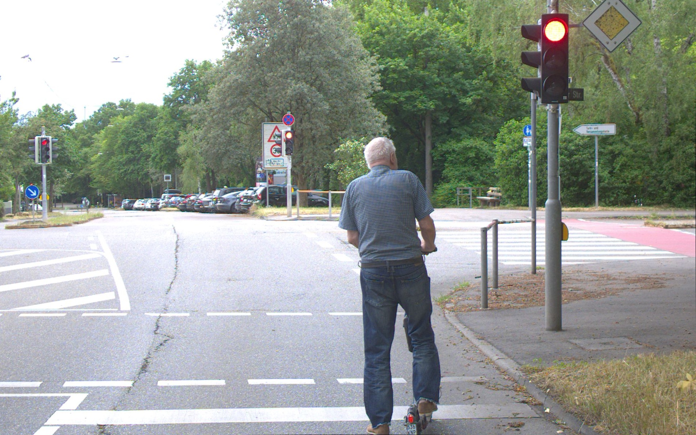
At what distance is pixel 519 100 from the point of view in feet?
211

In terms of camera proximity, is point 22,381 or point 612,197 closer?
point 22,381

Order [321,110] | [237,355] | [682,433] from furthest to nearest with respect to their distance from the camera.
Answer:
[321,110] > [237,355] > [682,433]

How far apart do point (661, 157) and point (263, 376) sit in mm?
35576

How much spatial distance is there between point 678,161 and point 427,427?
3802 cm

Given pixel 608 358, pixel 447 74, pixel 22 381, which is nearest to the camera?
pixel 22 381

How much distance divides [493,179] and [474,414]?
51.8 metres

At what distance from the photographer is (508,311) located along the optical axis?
47.9 feet

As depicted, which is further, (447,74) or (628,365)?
(447,74)

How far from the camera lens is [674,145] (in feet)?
143

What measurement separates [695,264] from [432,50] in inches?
1549

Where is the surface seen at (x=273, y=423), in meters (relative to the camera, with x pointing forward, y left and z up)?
(8.13, 0.48, -1.37)

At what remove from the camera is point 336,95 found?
52187mm

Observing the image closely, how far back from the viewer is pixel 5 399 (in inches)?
351

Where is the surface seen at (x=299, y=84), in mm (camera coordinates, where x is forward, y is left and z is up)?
(50861, 1871, 5223)

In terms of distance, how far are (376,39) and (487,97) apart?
6.41 metres

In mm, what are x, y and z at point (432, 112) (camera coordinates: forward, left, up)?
(60468, -4207, 4870)

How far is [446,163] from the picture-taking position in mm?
61831

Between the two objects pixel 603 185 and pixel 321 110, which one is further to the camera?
pixel 321 110

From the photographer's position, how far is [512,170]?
161 ft

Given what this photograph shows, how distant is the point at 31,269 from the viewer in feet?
67.2

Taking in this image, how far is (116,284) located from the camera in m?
18.0

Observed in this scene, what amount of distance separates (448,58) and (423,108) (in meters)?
2.77
